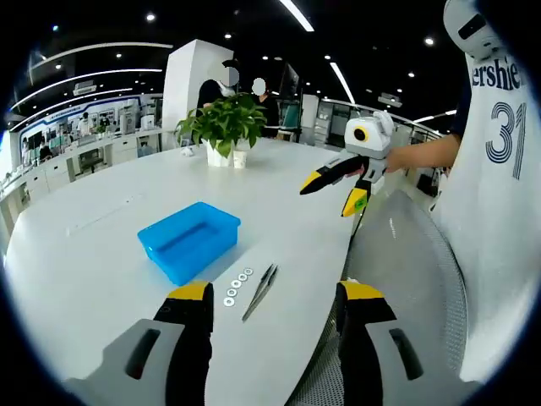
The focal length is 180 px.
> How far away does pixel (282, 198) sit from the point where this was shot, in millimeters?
518 mm
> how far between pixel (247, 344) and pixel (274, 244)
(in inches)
7.9 in
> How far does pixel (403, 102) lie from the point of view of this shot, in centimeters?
358.3 cm
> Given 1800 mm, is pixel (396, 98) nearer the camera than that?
No
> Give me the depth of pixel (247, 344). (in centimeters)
16.9 cm
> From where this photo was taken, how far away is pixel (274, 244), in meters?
0.342 m
